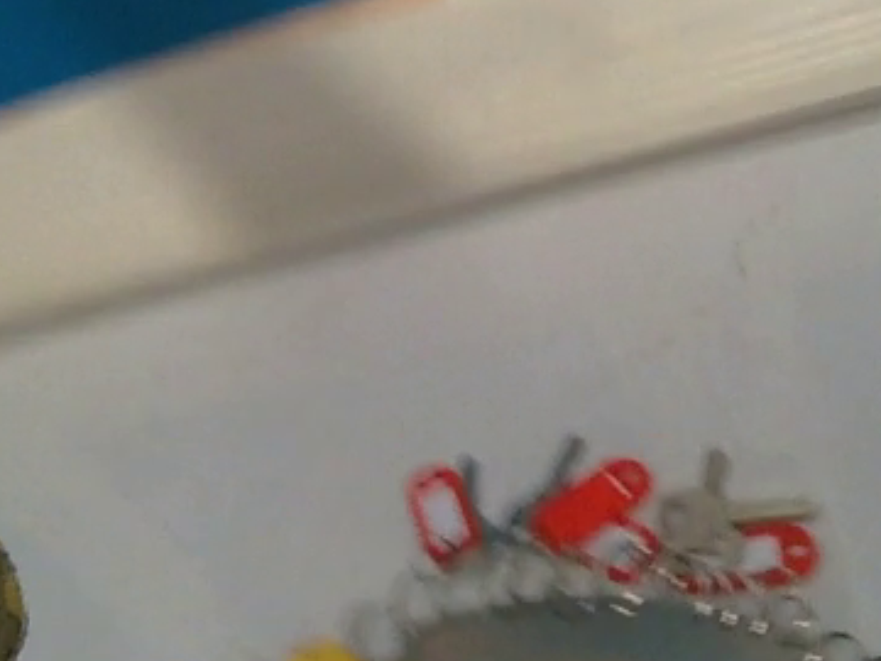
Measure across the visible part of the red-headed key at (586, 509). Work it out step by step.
True size ≈ 4.8 cm
Endpoints: (540, 540), (648, 468)
Apparent size = sqrt((648 - 540)^2 + (540 - 468)^2) = 130 px
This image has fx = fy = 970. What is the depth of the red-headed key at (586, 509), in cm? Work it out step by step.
Distance from the camera = focal length * true size / apparent size = 970 * 4.8 / 130 = 35.8 cm
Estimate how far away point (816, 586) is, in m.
0.303
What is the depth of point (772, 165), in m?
0.462
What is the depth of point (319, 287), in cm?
52.4
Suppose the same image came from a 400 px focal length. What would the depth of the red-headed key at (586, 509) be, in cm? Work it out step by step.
Distance from the camera = focal length * true size / apparent size = 400 * 4.8 / 130 = 14.8 cm
